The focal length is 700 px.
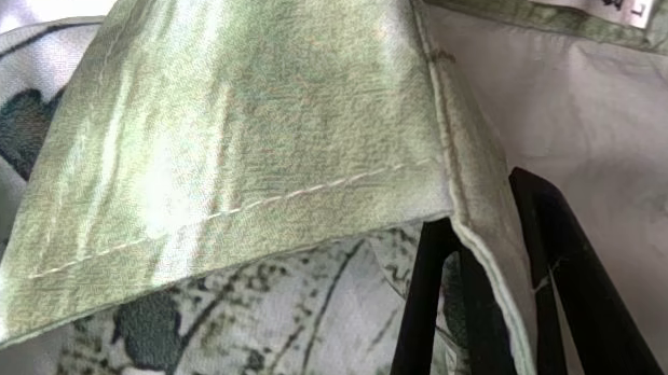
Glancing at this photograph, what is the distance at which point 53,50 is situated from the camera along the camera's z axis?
144 mm

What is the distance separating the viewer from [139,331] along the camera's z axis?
0.138 m

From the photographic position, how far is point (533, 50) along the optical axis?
0.673 ft

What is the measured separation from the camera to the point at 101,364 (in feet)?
0.444

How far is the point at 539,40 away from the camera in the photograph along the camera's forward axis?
20.8cm

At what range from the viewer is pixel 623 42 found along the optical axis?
0.220 meters

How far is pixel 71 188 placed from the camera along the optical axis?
5.15 inches

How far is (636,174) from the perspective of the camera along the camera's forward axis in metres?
0.205

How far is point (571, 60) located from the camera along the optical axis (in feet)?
0.688
